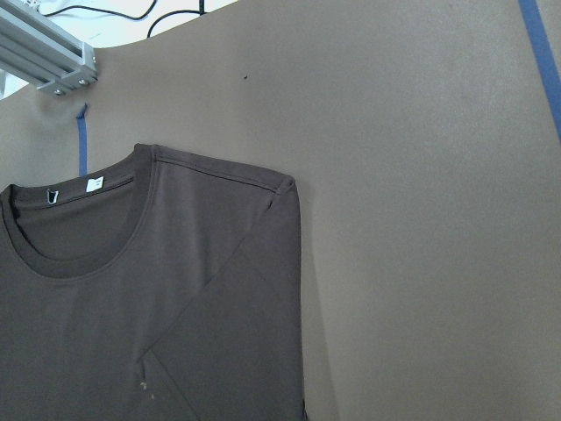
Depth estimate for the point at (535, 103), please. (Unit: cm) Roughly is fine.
26 centimetres.
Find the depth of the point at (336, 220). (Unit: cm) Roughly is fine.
30 centimetres.
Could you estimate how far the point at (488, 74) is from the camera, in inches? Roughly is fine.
11 inches.
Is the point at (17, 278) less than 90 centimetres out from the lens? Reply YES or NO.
YES.
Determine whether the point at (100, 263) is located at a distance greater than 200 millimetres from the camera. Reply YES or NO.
YES.
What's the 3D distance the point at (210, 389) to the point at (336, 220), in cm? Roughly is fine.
16 centimetres.
